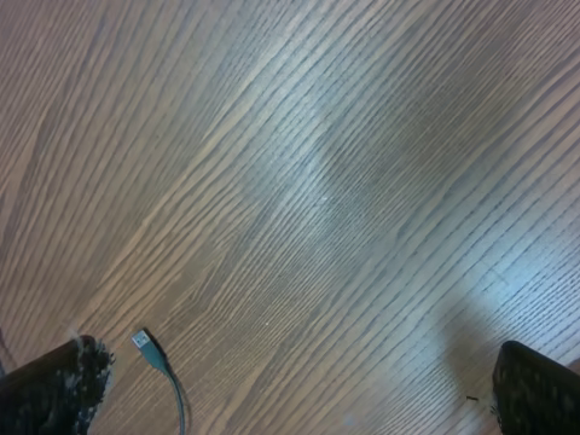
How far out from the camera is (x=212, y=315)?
0.362 m

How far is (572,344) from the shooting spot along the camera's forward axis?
12.08 inches

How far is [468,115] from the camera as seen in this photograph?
278 millimetres

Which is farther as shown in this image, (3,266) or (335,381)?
(3,266)

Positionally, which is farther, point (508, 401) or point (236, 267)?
point (236, 267)

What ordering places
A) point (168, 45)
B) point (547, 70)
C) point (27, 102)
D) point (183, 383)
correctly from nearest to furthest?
point (547, 70) < point (168, 45) < point (27, 102) < point (183, 383)

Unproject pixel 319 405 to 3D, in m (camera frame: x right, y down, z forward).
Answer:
(0.028, 0.176, 0.366)

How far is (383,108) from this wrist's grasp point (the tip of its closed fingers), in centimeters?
23.5

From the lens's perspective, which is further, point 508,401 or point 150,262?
point 150,262

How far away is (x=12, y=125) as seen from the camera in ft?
1.150

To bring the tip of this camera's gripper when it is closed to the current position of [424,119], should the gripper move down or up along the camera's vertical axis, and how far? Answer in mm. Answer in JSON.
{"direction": "up", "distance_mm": 107}

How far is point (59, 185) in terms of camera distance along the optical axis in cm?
35.7

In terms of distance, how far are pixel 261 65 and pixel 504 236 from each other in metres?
0.227

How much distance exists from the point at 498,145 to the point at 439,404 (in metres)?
0.229

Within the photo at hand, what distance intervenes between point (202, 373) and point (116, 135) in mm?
233

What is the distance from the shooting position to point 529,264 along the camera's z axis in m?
0.297

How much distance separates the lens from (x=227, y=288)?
1.154 feet

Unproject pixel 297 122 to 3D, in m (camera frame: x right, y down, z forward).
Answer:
(0.006, -0.073, 0.303)

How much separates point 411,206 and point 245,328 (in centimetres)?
18.3

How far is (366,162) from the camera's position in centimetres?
30.1

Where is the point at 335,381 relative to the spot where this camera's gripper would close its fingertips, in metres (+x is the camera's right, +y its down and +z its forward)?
(0.038, 0.115, 0.261)

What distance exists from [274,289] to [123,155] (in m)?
0.172

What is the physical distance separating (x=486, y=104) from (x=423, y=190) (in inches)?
2.96

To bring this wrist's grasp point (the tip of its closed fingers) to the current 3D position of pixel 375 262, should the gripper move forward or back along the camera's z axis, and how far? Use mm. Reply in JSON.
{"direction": "forward", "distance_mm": 225}

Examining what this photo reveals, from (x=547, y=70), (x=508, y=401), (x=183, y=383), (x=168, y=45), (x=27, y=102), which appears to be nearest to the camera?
(x=508, y=401)

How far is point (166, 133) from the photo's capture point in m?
0.326

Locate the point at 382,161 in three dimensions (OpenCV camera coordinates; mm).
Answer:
(71, -43, 298)
